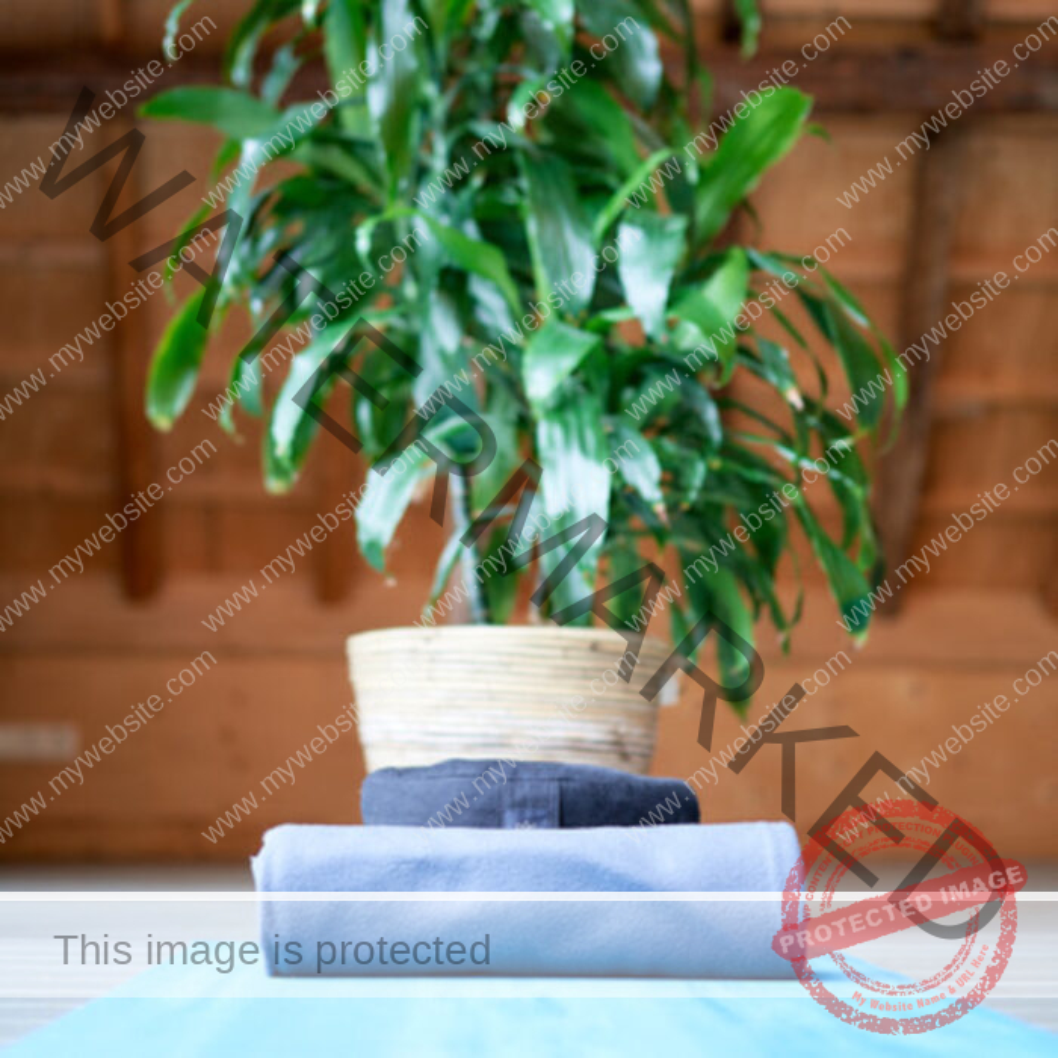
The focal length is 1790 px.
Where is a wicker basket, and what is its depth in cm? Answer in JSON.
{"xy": [504, 696], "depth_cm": 247.8}
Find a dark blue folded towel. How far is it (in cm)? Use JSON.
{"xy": [523, 797], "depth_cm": 203.4}
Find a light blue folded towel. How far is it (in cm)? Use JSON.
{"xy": [525, 918], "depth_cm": 173.4}
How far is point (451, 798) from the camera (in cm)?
207.9
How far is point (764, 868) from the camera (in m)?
1.802
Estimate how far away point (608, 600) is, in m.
2.953
